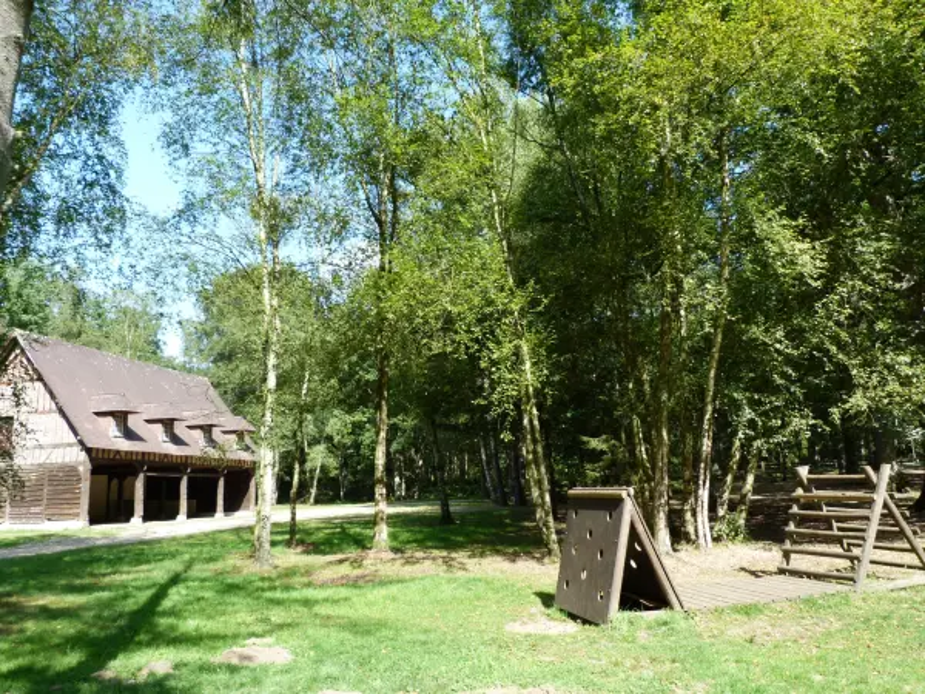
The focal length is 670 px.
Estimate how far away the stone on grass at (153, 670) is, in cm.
619.1
